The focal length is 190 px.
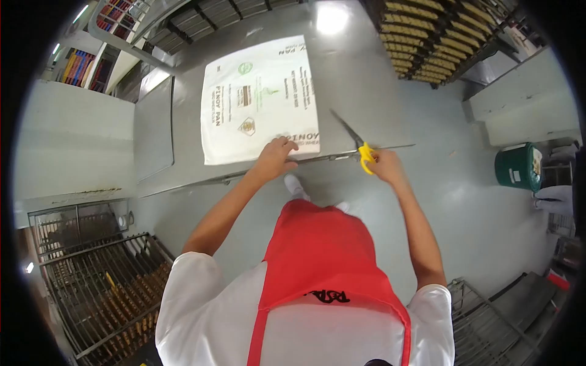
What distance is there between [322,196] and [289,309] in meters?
1.21

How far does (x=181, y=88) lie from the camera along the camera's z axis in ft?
2.02

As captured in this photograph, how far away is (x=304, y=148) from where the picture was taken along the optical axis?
1.759ft

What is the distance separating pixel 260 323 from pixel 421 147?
1630mm

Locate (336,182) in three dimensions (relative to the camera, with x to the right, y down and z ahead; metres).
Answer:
(0.249, -0.086, 1.387)

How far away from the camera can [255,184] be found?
16.93 inches

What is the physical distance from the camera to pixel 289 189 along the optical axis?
4.846ft

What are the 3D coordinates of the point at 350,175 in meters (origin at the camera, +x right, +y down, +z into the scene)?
(0.369, -0.140, 1.422)

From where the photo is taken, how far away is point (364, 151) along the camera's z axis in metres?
0.50

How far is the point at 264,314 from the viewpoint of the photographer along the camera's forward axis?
0.18 m

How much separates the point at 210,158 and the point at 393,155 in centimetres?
57.7

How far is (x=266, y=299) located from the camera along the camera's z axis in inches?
7.93

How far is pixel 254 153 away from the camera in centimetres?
57.7

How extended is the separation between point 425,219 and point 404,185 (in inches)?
3.61

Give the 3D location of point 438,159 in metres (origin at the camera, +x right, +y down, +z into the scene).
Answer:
(1.181, -0.299, 1.293)

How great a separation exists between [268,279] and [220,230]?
8.08 inches

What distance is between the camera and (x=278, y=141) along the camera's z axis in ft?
1.59
